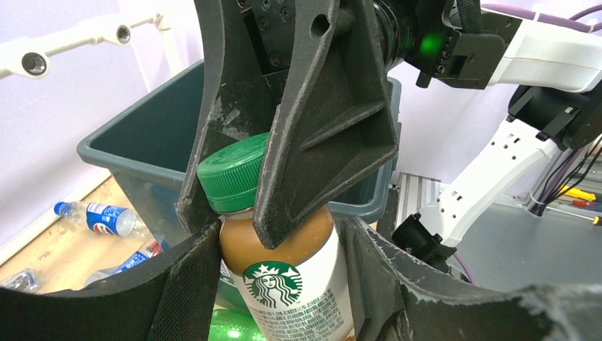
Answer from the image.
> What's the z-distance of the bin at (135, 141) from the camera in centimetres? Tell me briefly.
37.7 cm.
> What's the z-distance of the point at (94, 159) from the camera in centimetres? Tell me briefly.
30.5 cm.
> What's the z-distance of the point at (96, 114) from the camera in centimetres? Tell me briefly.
75.0 cm.
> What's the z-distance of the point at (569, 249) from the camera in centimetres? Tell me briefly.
62.1 cm.
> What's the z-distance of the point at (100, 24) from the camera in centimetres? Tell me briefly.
48.2 cm.
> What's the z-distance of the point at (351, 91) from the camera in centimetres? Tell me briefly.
13.5 cm.
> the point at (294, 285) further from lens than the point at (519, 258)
Nope.
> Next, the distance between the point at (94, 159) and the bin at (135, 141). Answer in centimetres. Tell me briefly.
Roughly 7.5 cm.
